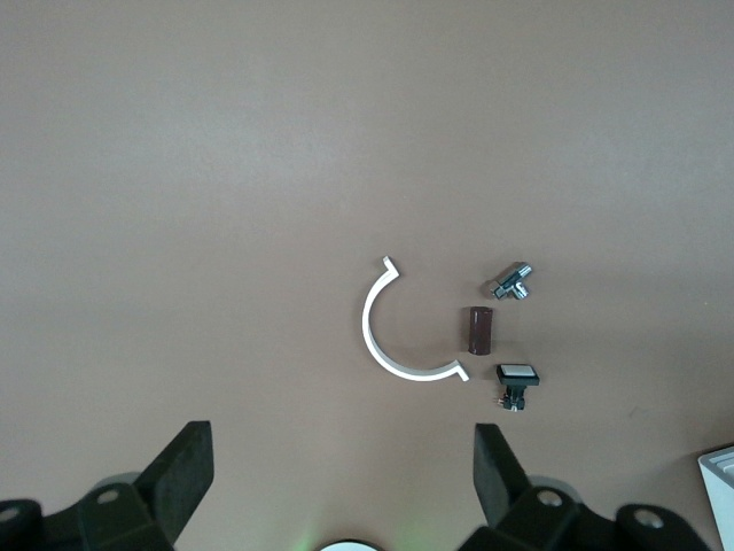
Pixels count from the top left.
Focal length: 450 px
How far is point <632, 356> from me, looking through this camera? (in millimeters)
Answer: Roughly 610 mm.
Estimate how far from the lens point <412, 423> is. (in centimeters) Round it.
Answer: Estimated at 64 cm.
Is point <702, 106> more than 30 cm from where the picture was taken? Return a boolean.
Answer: True
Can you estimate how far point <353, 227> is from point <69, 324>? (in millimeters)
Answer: My estimate is 438 mm.
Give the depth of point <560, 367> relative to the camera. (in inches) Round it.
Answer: Its depth is about 24 in.
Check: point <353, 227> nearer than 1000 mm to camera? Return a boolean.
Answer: True
